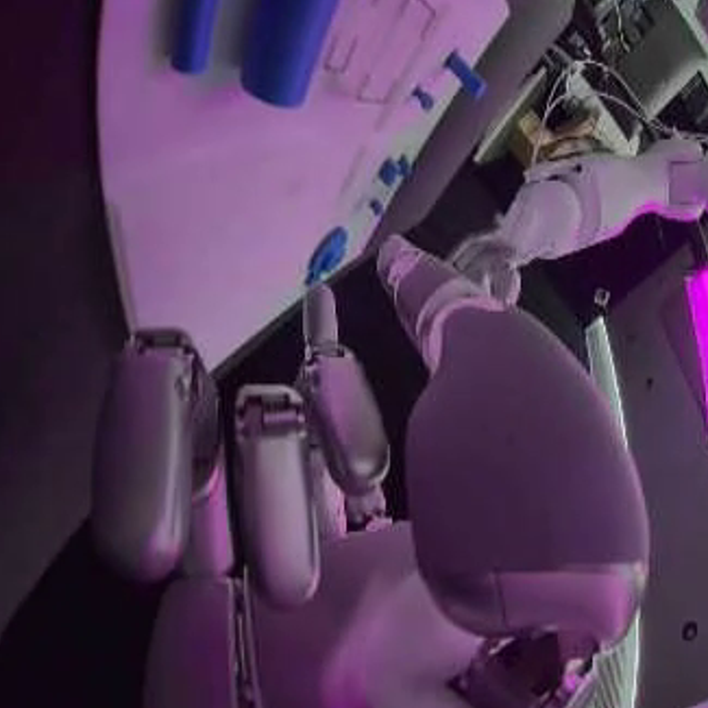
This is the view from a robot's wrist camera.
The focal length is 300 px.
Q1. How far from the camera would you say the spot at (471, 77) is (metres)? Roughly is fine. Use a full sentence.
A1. From where the picture was taken, the spot at (471, 77) is about 0.21 m away.

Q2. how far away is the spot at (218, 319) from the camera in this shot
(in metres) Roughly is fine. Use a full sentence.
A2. The estimated depth of the spot at (218, 319) from the camera is 0.26 m.

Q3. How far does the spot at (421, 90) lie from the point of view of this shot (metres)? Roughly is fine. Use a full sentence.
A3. The distance from the camera to the spot at (421, 90) is 0.23 m.

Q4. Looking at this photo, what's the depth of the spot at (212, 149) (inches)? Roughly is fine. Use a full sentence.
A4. From where the picture was taken, the spot at (212, 149) is about 5 in away.

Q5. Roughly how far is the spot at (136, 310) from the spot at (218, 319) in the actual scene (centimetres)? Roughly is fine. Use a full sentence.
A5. The 3D distance between the spot at (136, 310) and the spot at (218, 319) comes to 10 cm.

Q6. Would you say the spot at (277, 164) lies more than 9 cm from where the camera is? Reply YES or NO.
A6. YES

